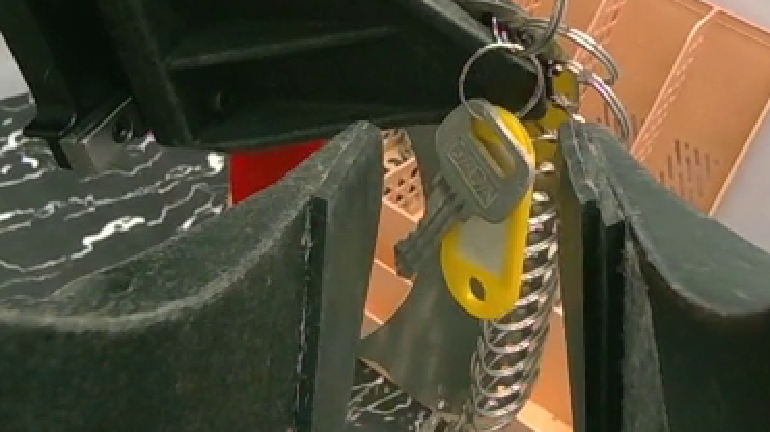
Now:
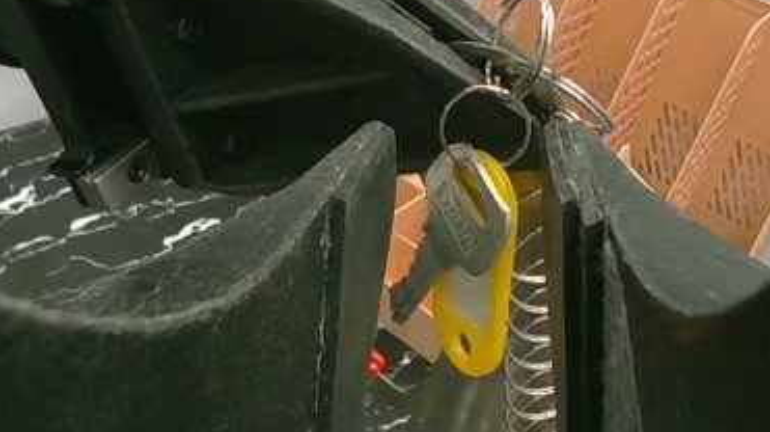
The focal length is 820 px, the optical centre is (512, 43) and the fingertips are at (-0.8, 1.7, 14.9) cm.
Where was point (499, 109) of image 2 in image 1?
[512, 66]
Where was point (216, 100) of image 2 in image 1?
[213, 56]
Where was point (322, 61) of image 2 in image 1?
[324, 17]
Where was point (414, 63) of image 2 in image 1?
[425, 19]
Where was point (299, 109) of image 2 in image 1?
[295, 66]
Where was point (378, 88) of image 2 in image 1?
[383, 44]
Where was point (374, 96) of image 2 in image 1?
[378, 52]
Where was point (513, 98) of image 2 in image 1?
[526, 54]
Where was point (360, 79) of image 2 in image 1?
[365, 35]
